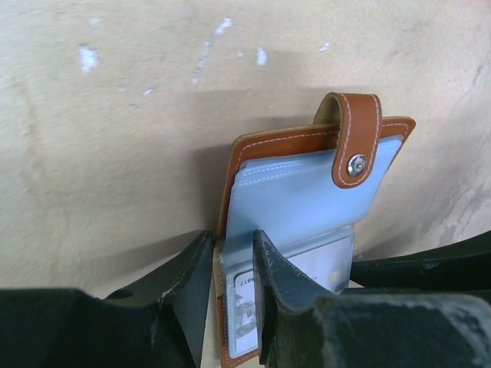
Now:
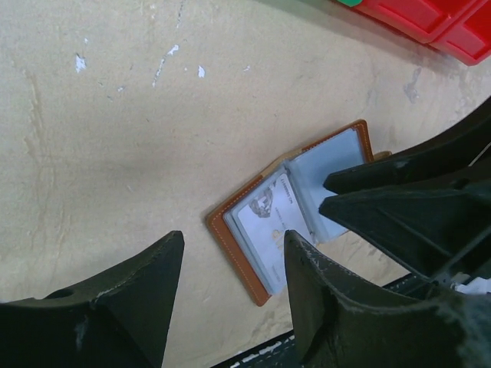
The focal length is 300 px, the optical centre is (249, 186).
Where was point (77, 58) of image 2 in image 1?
[83, 51]
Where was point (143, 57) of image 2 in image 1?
[179, 41]
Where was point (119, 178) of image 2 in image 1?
[150, 211]
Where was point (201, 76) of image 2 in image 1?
[261, 63]
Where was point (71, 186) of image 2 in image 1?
[89, 228]
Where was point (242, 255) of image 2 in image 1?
hidden
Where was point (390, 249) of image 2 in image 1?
moved
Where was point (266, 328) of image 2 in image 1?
hidden
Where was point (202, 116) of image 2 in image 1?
[259, 120]
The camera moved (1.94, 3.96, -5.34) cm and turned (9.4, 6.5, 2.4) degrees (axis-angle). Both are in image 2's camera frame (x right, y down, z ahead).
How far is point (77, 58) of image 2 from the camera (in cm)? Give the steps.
Same point in image 1: (83, 51)
Lens distortion: small
Corrected for the turn = (83, 51) rotated by (-9.4, -6.5, -2.4) degrees = (42, 107)
Shift in y = 107 − 58 = 49 px
Pixels from centre = 107 − 186 = -79 px
Depth = (focal length × move down − pixels from centre × move ahead) ÷ shift = (300 × 3.96 − (-79) × (-5.34)) ÷ 49 = (1188 − 421.86) ÷ 49 = 766.14 ÷ 49 = 15.6 cm
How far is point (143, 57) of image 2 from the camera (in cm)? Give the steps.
Same point in image 1: (179, 41)
Lens distortion: small
Corrected for the turn = (179, 41) rotated by (-9.4, -6.5, -2.4) degrees = (143, 98)
Shift in y = 98 − 57 = 41 px
Pixels from centre = 98 − 186 = -88 px
Depth = (focal length × move down − pixels from centre × move ahead) ÷ shift = (300 × 3.96 − (-88) × (-5.34)) ÷ 41 = (1188 − 469.92) ÷ 41 = 718.08 ÷ 41 = 17.5 cm
